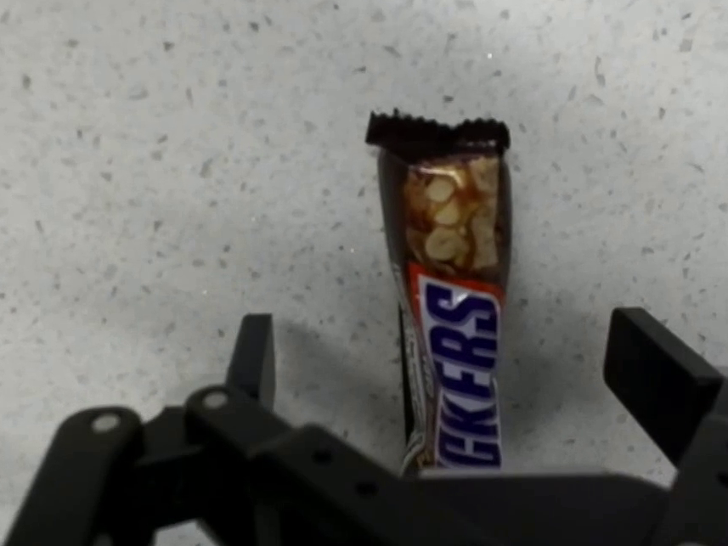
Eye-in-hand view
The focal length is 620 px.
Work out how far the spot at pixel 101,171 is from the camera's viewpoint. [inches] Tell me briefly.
Roughly 6.1 inches.

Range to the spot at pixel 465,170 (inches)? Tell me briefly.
About 5.6 inches from the camera.

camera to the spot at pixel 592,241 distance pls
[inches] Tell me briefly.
6.9 inches, roughly.

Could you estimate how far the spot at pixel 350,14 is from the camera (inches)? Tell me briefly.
Depth: 5.9 inches.

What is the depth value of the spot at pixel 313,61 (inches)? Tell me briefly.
The depth is 6.0 inches.

